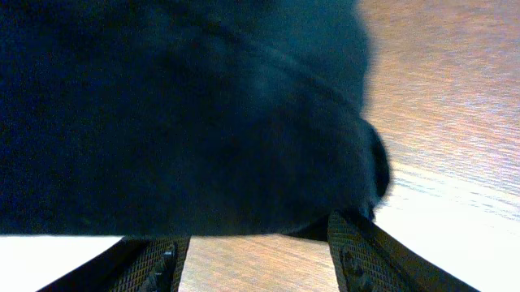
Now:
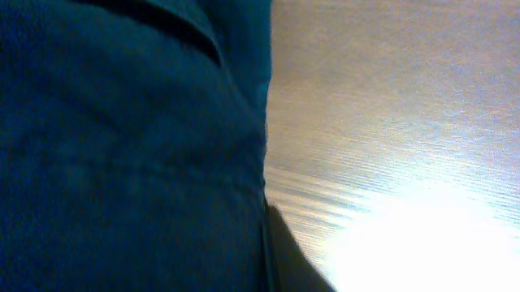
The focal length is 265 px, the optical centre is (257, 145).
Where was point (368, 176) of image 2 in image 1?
[443, 160]
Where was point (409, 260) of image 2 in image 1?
[480, 251]
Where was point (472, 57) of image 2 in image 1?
out of view
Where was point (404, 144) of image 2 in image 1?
[485, 128]
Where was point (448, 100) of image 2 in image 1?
out of view
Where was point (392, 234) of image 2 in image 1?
[464, 223]
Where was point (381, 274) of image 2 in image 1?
[448, 265]
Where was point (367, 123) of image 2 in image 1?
[447, 104]
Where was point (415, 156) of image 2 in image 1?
[497, 140]
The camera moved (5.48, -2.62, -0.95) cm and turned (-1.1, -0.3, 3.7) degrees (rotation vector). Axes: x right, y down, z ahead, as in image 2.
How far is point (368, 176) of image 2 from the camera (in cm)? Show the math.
Match in image 1: (443, 160)
Lens distortion: small
With the camera's turn undone = (443, 160) rotated by (1.1, 0.3, -3.7) degrees = (445, 143)
Parallax in x = 445 - 368 = 77 px
Pixels from centre = 445 - 257 = 188 px
Depth = (focal length * move right - pixels from centre * move ahead) / parallax = (265 * 5.48 - 188 * (-0.95)) / 77 = (1452.2 - (-178.6)) / 77 = 1630.8 / 77 = 21.2 cm
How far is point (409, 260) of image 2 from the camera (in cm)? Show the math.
Match in image 1: (480, 251)
Lens distortion: small
With the camera's turn undone = (480, 251) rotated by (1.1, 0.3, -3.7) degrees = (487, 231)
Parallax in x = 487 - 409 = 78 px
Pixels from centre = 487 - 257 = 230 px
Depth = (focal length * move right - pixels from centre * move ahead) / parallax = (265 * 5.48 - 230 * (-0.95)) / 78 = (1452.2 - (-218.5)) / 78 = 1670.7 / 78 = 21.4 cm
